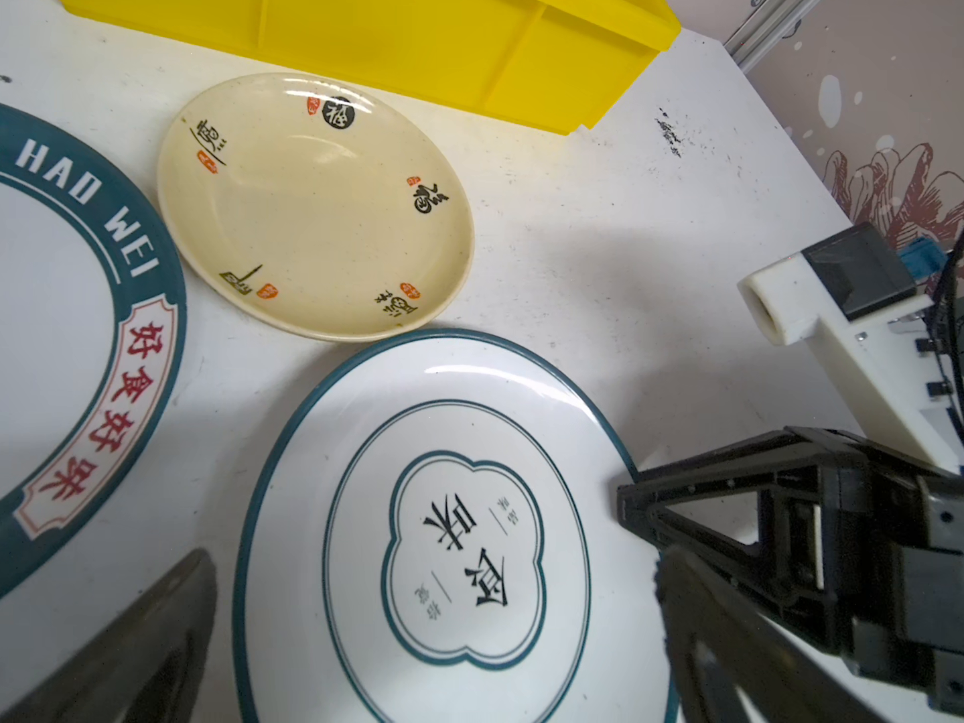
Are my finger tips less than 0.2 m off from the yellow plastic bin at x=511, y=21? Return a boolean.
False
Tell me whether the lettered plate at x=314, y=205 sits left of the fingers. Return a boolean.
True
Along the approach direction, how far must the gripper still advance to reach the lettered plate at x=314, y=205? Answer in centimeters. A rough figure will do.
About 17 cm, forward only.
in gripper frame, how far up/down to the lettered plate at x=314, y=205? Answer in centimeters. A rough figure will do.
Shift 3 cm up.
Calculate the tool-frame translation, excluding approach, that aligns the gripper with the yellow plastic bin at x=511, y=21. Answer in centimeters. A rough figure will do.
Shift 5 cm right and 11 cm up.
